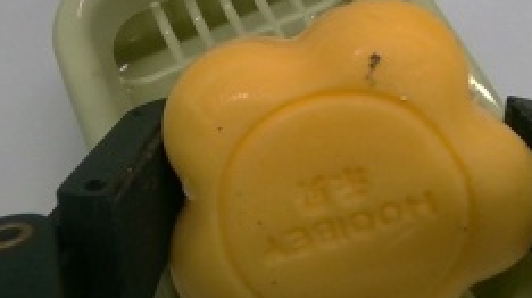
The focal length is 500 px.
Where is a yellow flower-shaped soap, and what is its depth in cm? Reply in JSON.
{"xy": [367, 189], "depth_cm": 6.9}
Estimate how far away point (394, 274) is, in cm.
7.1
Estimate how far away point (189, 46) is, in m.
0.132
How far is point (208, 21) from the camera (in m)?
0.135
